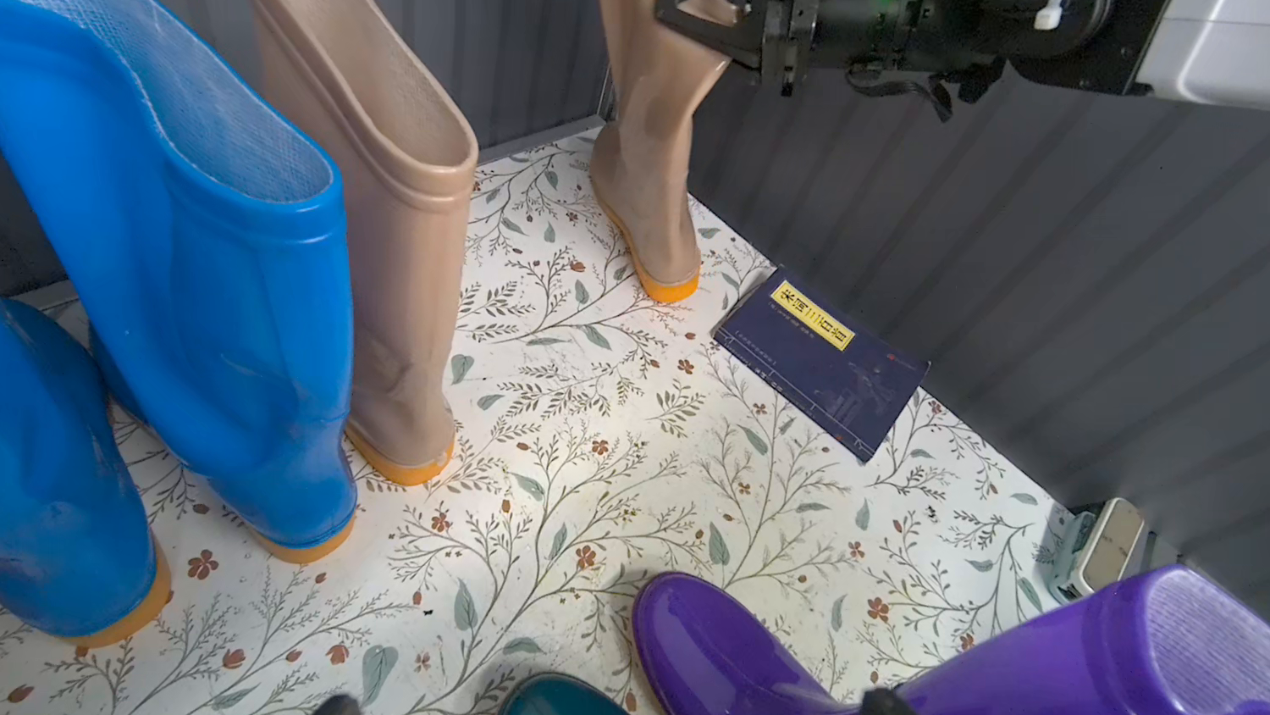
the dark blue book @ x=829, y=366 length (meters) ... 0.18
spatial distance the dark blue book @ x=829, y=366 to the wall-side beige boot @ x=349, y=84 (meters) ... 0.49
the dark blue book @ x=829, y=366 compared to the wall-side beige boot @ x=349, y=84, nearer ... wall-side beige boot
lens-to-bright blue rain boot @ x=185, y=196 distance (meters) ... 0.17
